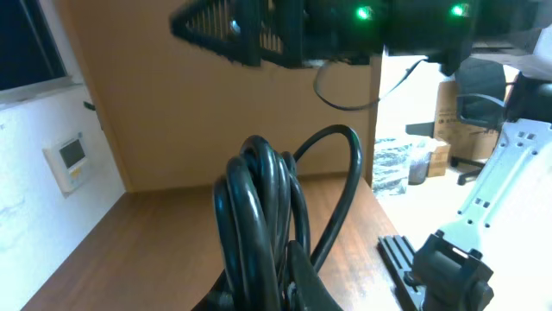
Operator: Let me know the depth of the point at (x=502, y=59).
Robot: approximately 27.2 centimeters
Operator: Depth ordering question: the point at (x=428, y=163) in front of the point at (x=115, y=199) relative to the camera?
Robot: no
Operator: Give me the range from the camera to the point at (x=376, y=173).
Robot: approximately 213.5 centimeters
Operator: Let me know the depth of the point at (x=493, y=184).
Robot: approximately 36.8 centimeters
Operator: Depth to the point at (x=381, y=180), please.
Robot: approximately 216.3 centimeters
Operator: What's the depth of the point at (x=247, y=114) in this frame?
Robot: approximately 87.0 centimeters
